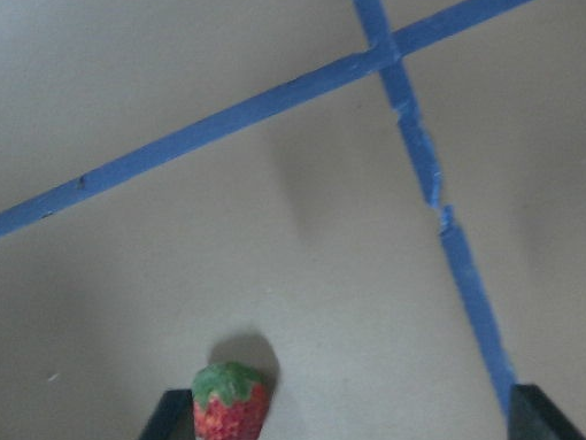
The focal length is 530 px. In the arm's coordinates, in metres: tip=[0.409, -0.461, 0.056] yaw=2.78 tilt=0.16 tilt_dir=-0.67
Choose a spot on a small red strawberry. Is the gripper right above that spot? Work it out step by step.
Small red strawberry: at (230, 392)
Spot straight below the gripper: (360, 344)
Error right in the image ≈ -0.051 m
Error up in the image ≈ -0.016 m
Image right, in the arm's axes = (cos(yaw), sin(yaw)) = (cos(2.78), sin(2.78)) = (-0.935, 0.354)
Image up, in the arm's axes = (-sin(yaw), cos(yaw)) = (-0.354, -0.935)
Move = error right × image right + error up × image up = -0.051 × (-0.935, 0.354) + (-0.016) × (-0.354, -0.935) = (0.053, -0.003) m
Target = tip + move = (0.409, -0.461) + (0.053, -0.003) = (0.462, -0.464) m
Length of the move = √(0.053² + (-0.003)²) = 0.053 m
Lined up (within 0.02 m)? 0.053 ≥ 0.02, so no
